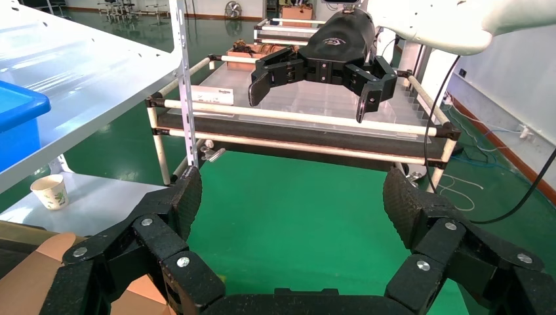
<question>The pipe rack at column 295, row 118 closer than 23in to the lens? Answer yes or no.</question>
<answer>no</answer>
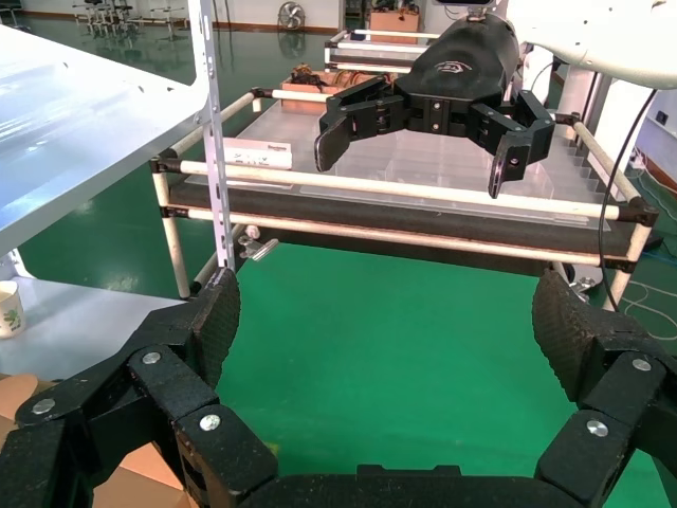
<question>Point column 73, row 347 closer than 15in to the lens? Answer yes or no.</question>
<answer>no</answer>
